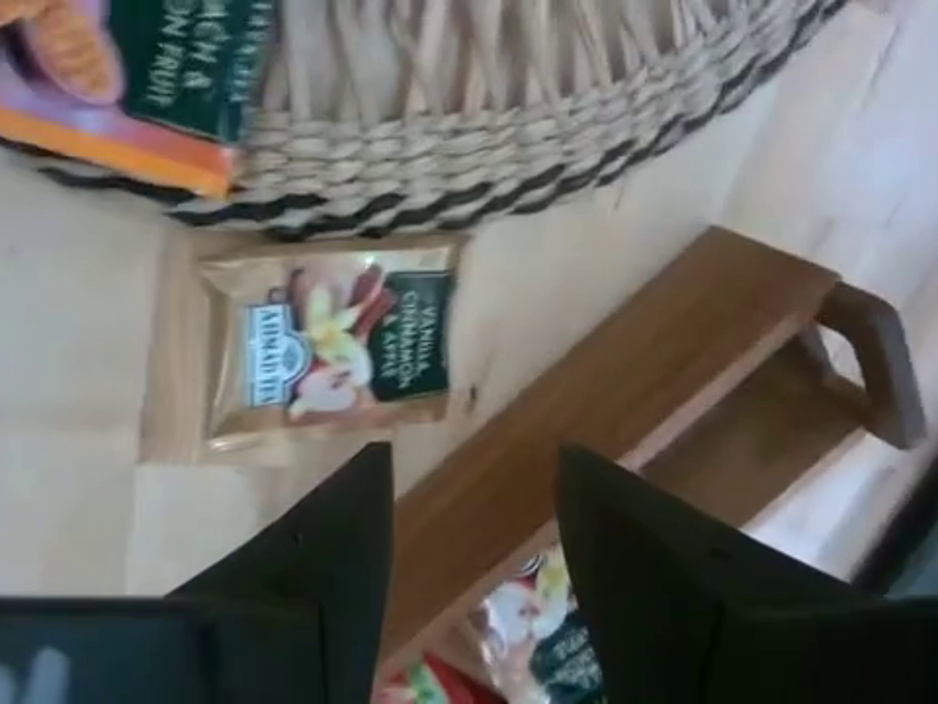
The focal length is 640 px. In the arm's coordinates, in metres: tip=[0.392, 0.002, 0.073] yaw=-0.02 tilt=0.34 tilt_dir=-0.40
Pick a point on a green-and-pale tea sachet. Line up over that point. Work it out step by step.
Green-and-pale tea sachet: at (329, 347)
Spot straight below the gripper: (363, 295)
Error right in the image ~ -0.011 m
Error up in the image ~ -0.013 m
Image right, in the arm's axes = (cos(yaw), sin(yaw)) = (cos(-0.02), sin(-0.02)) = (1.000, -0.020)
Image up, in the arm's axes = (-sin(yaw), cos(yaw)) = (0.020, 1.000)
Move = error right * image right + error up * image up = -0.011 * (1.000, -0.020) + (-0.013) * (0.020, 1.000) = (-0.011, -0.013) m
Target = tip + move = (0.392, 0.002) + (-0.011, -0.013) = (0.381, -0.011) m
Distance to move = sqrt((-0.011)**2 + (-0.013)**2) = 0.017 m
Lined up already (within 0.02 m)? 0.017 < 0.02, so yes
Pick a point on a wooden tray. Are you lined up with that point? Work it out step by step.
Wooden tray: at (677, 384)
Spot straight below the gripper: (363, 295)
Error right in the image ~ 0.085 m
Error up in the image ~ -0.026 m
Image right, in the arm's axes = (cos(yaw), sin(yaw)) = (cos(-0.02), sin(-0.02)) = (1.000, -0.020)
Image up, in the arm's axes = (-sin(yaw), cos(yaw)) = (0.020, 1.000)
Move = error right * image right + error up * image up = 0.085 * (1.000, -0.020) + (-0.026) * (0.020, 1.000) = (0.084, -0.028) m
Target = tip + move = (0.392, 0.002) + (0.084, -0.028) = (0.476, -0.026) m
Distance to move = sqrt(0.084**2 + (-0.028)**2) = 0.089 m
Lined up (within 0.02 m)? 0.089 >= 0.02, so no
